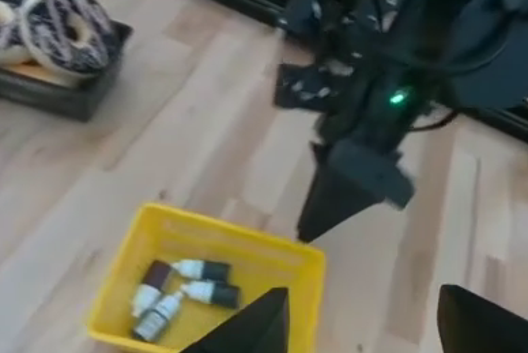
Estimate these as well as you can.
In the gripper's camera frame, the direction toward the doughnut @ (68,29) is up.
The displacement from the fingertips to the black basket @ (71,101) in the end-effector frame is twenty-six centimetres left, two centimetres up and thirty-three centimetres forward.
Aligning the TCP with the doughnut @ (68,29) requires a shift to the left.
